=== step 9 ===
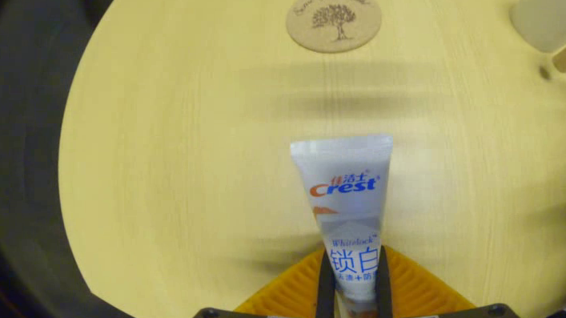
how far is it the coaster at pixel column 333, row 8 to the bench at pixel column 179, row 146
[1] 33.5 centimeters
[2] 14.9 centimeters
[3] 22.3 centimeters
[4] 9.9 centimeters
3
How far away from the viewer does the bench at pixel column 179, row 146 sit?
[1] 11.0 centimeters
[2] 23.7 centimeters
2
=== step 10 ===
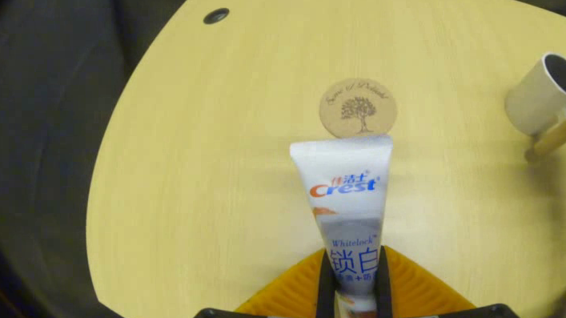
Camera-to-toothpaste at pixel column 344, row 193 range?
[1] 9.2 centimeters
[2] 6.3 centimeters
1
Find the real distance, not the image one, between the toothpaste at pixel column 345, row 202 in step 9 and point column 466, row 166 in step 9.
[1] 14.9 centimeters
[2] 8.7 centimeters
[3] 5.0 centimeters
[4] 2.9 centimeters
1
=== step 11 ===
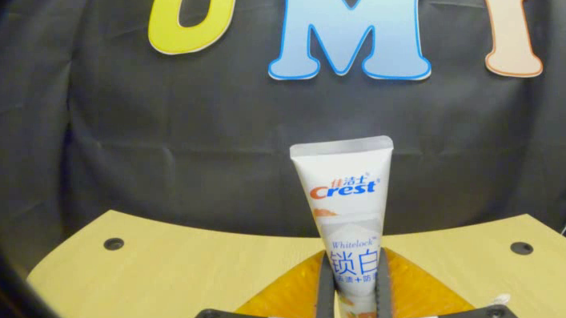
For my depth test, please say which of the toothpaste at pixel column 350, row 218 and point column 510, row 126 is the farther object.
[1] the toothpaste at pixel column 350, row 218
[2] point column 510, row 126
2
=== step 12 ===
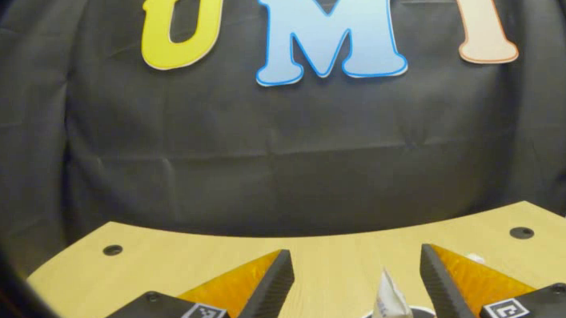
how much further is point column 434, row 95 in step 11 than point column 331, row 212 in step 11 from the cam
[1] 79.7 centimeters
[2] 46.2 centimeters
2
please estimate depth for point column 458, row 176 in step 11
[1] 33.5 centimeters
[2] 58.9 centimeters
2
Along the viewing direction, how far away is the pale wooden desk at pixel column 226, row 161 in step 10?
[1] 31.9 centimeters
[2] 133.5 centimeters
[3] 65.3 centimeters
1
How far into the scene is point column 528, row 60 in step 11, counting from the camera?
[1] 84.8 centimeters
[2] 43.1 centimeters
2
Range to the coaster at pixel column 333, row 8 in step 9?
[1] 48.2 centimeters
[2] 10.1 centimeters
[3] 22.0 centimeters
3
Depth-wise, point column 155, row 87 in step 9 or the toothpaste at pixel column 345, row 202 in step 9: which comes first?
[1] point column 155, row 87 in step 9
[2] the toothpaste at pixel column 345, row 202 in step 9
2
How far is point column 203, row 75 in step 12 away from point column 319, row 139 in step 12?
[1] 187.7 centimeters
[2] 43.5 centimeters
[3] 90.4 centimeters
2
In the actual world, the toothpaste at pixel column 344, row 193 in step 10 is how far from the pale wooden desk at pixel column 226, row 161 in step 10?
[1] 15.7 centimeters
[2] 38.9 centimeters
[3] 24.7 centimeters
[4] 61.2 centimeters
3
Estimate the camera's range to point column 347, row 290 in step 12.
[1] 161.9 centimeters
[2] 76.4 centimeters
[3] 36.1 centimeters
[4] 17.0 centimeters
3
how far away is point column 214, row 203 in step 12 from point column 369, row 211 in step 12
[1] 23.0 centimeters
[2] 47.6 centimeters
2
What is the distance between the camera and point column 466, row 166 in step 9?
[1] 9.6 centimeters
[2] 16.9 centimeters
2
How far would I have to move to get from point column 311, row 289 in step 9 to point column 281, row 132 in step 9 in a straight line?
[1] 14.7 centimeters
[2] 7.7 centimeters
1
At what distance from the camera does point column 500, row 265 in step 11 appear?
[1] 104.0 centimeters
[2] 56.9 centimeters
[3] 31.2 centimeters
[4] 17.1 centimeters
3
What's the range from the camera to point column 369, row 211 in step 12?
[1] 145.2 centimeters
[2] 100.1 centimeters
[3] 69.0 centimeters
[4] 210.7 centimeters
3
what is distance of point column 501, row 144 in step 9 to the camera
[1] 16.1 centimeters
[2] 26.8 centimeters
1
